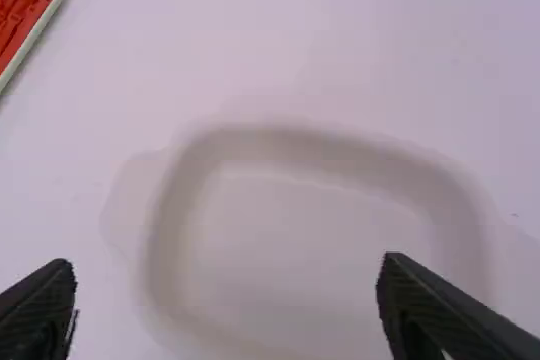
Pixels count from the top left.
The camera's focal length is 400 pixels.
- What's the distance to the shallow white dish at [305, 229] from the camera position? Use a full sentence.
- The camera sees the shallow white dish at [305, 229] at a depth of 0.254 meters.
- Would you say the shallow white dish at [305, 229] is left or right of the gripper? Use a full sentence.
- To reach the shallow white dish at [305, 229], the hand has to go right.
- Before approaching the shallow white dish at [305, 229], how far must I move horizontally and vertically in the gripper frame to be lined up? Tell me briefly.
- Shift 0.050 meters right and 0.094 meters down.
